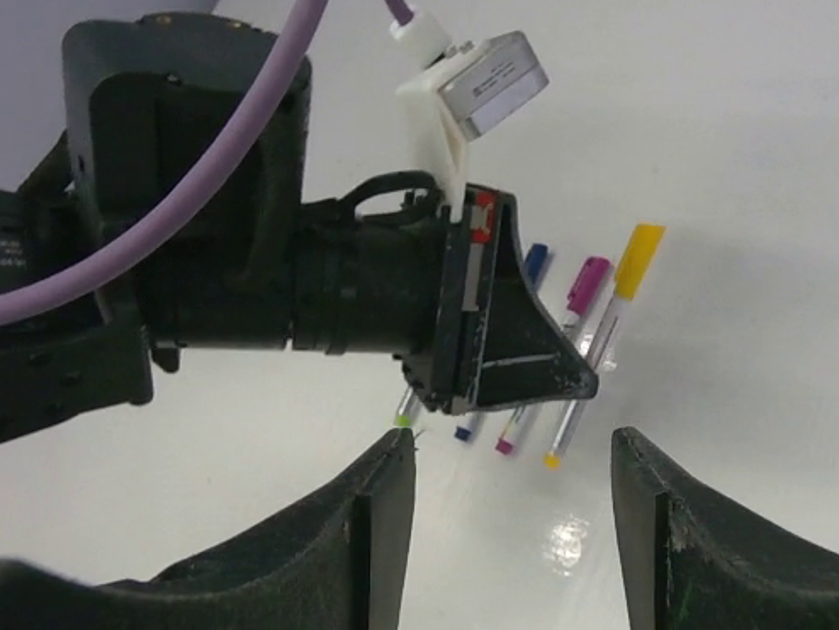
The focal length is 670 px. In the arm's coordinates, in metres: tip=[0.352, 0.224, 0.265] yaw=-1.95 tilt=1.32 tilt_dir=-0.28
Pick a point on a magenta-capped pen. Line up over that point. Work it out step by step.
Magenta-capped pen: at (586, 286)
Spot straight below the gripper: (682, 566)
Offset right in the image ≈ -0.040 m
Offset up in the image ≈ 0.173 m
Image right, in the arm's axes = (cos(yaw), sin(yaw)) = (cos(-1.95), sin(-1.95)) = (-0.370, -0.929)
Image up, in the arm's axes = (-sin(yaw), cos(yaw)) = (0.929, -0.370)
Move = offset right × image right + offset up × image up = -0.040 × (-0.370, -0.929) + 0.173 × (0.929, -0.370) = (0.176, -0.027) m
Target = tip + move = (0.352, 0.224) + (0.176, -0.027) = (0.528, 0.197) m
Length of the move = √(0.176² + (-0.027)²) = 0.178 m
Lined up already (within 0.02 m)? 0.178 ≥ 0.02, so no
